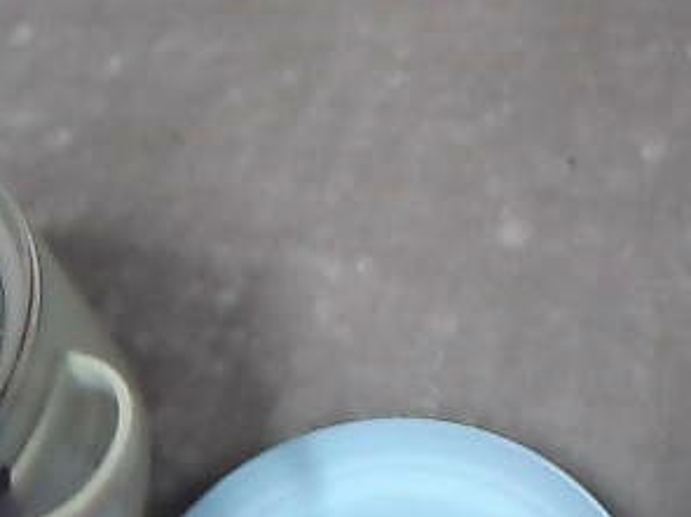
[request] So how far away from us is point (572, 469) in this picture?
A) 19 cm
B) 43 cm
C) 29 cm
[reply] B
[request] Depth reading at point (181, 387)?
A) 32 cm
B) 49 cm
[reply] B
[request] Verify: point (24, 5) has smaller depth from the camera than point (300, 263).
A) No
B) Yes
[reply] A
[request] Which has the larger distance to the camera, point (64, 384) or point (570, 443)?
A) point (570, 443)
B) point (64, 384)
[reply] A
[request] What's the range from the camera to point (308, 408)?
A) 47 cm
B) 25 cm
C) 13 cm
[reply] A
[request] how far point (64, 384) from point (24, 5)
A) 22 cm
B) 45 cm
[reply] B
